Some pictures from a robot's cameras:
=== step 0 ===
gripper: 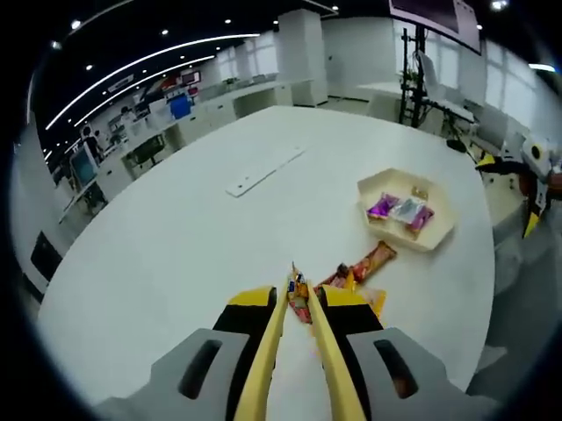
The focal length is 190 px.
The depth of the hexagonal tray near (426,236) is 10.6 inches.
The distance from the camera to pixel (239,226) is 13.8 inches.
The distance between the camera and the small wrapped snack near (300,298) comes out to 4.2 inches.
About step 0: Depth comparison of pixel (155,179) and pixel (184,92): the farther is pixel (184,92).
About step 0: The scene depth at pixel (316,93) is 150.2 inches.
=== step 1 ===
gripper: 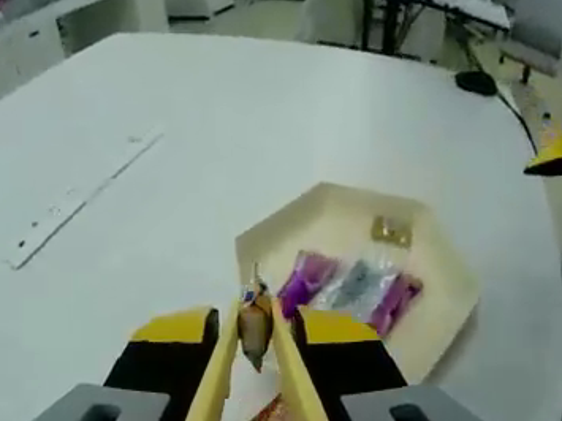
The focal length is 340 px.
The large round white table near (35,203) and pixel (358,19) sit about 84.5 inches from each other.
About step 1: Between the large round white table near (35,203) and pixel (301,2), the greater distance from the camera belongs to pixel (301,2).
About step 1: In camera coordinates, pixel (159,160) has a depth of 17.1 inches.
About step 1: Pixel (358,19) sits 74.8 inches from the camera.
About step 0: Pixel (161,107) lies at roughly 59.1 inches from the camera.
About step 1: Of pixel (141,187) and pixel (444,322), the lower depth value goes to pixel (444,322).
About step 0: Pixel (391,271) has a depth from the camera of 9.6 inches.
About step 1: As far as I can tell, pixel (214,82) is 23.4 inches from the camera.
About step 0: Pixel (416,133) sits 24.2 inches from the camera.
